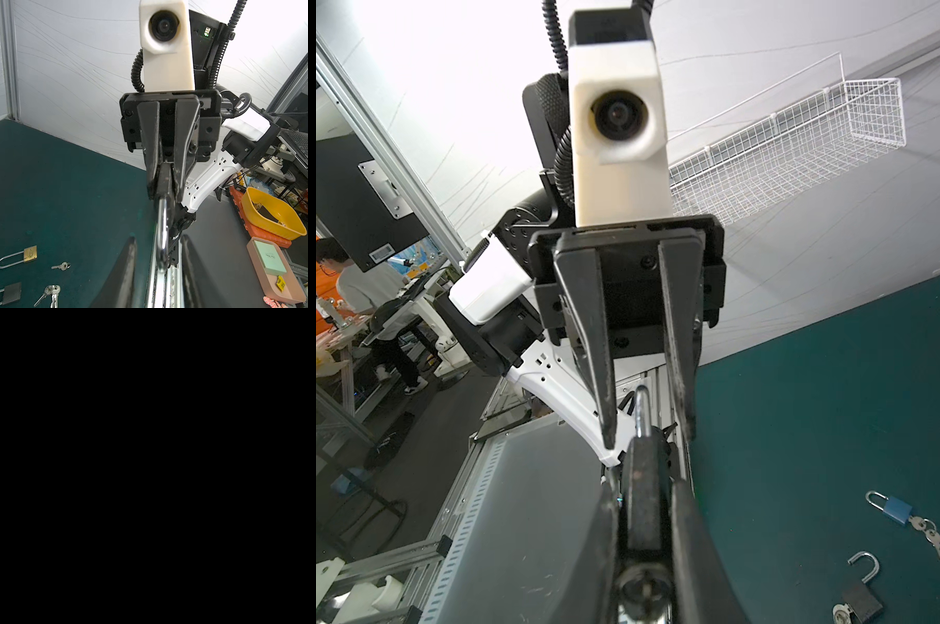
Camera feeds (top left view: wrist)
Input: The silver shackle near column 162, row 226, left or right of the fingertips, and how much, in mm?
Output: Right: 3 mm
Input: My hand camera: how far up or down to the silver shackle near column 162, row 226 from my aim, in mm?
Output: Up: 10 mm
